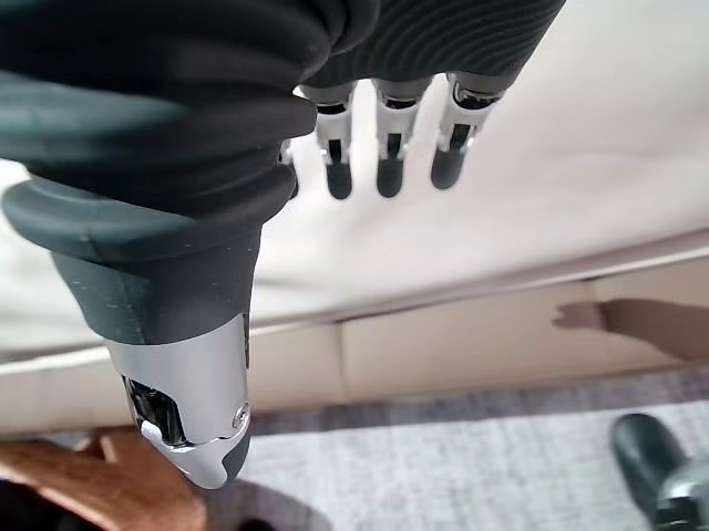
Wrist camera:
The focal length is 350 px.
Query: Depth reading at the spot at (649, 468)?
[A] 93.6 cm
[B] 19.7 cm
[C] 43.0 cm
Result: [C]
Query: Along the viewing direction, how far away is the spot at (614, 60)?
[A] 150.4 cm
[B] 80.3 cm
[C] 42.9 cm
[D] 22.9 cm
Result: [D]
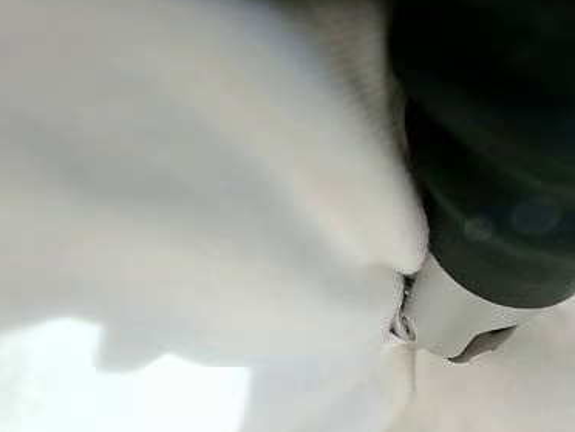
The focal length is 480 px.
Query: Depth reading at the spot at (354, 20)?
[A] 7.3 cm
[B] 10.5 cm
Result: [A]
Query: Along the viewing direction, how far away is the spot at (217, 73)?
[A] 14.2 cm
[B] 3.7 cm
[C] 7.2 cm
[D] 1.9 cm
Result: [C]
